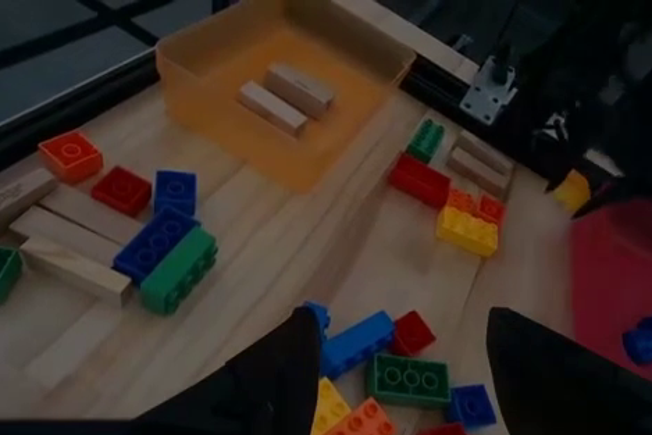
If the photo were rotated a quarter turn clockwise, would the small blue plastic brick at <171, 224> end up nearer the bottom or top? top
From the camera, which is not to the right of the other, the small blue plastic brick at <171, 224> or the yellow block at <462, 228>? the small blue plastic brick
